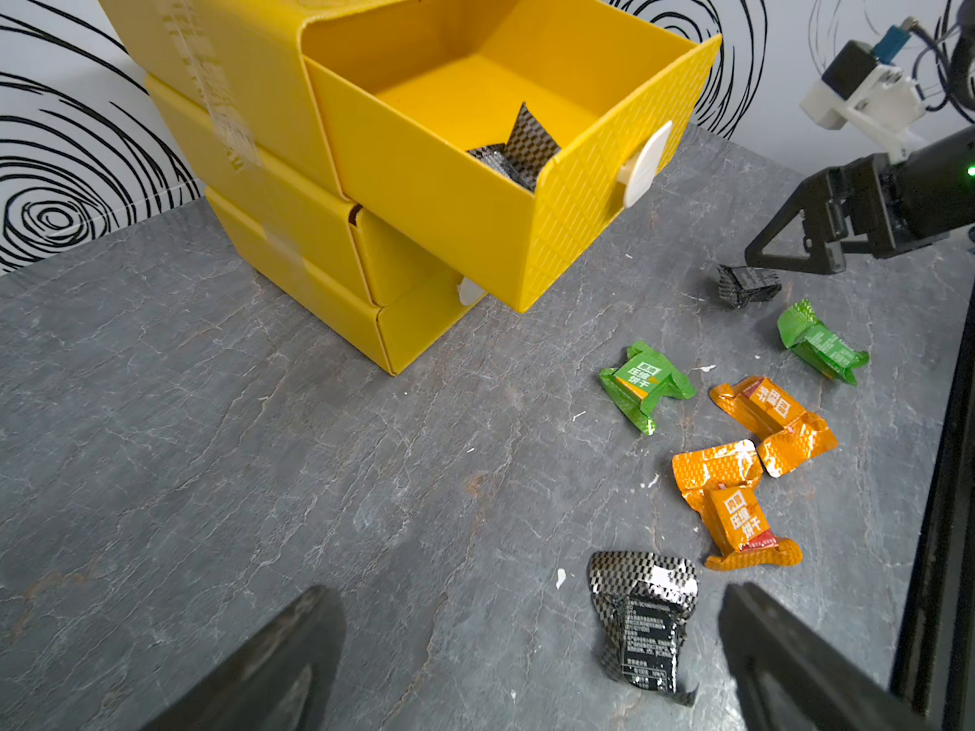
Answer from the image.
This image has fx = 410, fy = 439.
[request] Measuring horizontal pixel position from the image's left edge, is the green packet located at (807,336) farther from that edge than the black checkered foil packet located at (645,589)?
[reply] yes
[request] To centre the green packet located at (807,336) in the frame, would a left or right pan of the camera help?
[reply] right
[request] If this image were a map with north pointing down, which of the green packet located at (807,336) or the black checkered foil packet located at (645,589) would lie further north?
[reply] the black checkered foil packet
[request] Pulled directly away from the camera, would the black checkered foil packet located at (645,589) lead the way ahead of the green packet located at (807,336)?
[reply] no
